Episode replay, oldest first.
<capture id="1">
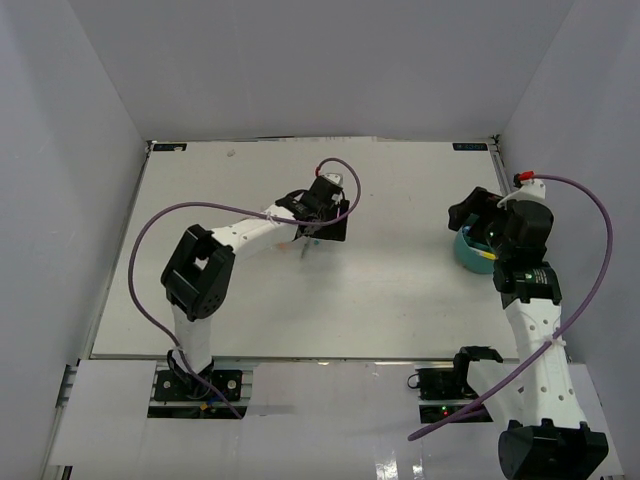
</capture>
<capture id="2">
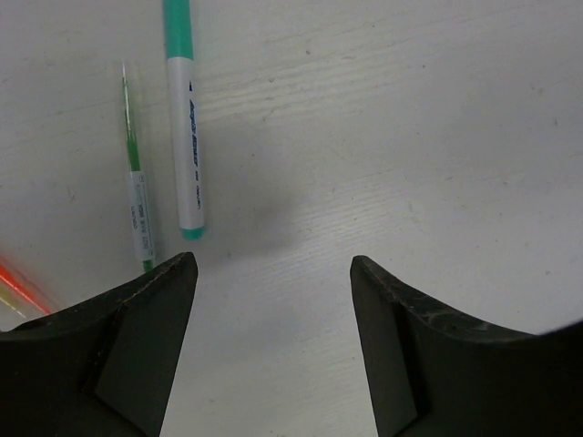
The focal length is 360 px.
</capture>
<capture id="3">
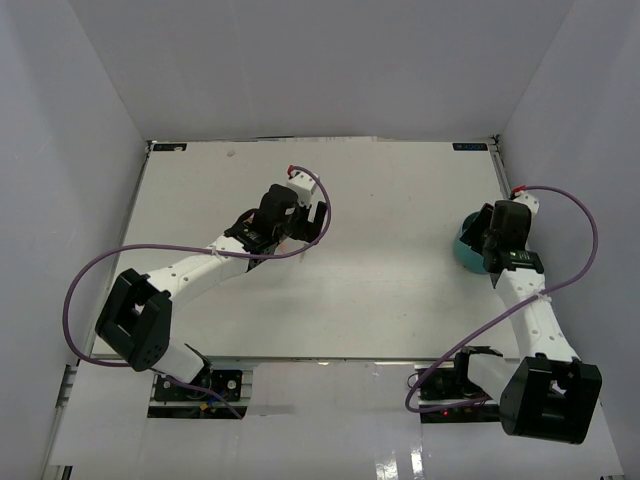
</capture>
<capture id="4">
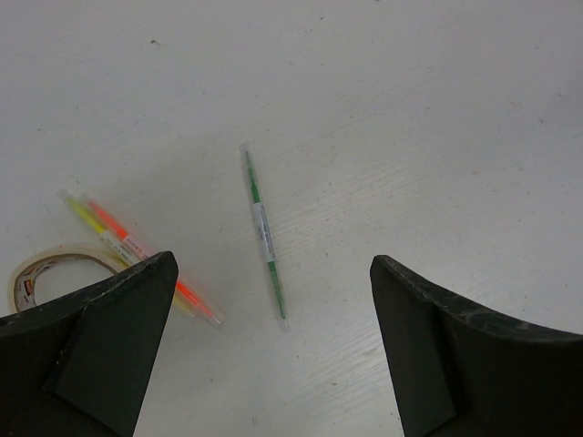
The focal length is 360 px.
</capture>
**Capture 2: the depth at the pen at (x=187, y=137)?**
0.188 metres

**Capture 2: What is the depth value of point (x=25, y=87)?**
0.173 metres

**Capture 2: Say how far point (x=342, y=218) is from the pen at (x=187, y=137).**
0.100 metres

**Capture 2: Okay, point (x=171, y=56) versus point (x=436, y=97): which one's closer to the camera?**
point (x=171, y=56)

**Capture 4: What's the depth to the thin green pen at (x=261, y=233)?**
0.288 metres

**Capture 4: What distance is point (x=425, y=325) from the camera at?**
0.091 metres

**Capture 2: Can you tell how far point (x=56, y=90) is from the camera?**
0.175 metres

